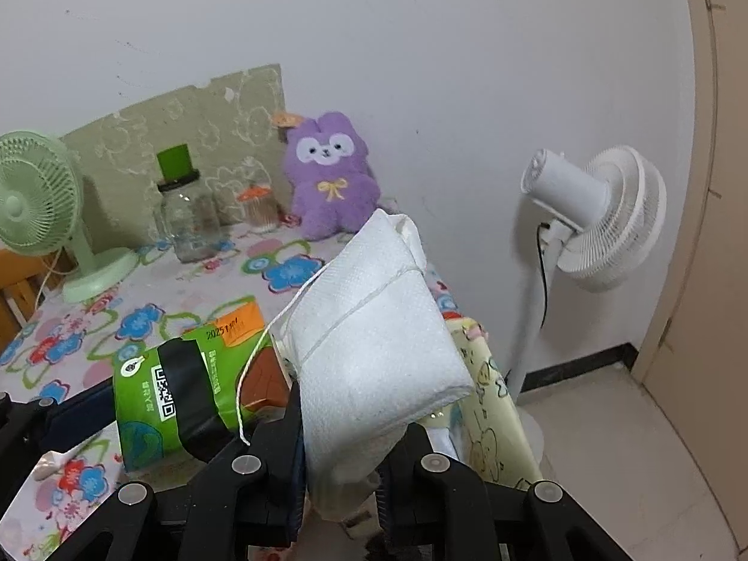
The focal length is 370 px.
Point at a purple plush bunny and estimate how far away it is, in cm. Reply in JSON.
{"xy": [325, 160], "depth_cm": 53.8}
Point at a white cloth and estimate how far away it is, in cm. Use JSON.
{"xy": [368, 348], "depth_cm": 8.7}
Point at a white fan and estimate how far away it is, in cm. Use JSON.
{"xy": [609, 209], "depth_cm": 49.3}
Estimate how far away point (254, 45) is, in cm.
51.5
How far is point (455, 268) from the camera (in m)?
0.79
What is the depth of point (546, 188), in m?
0.53
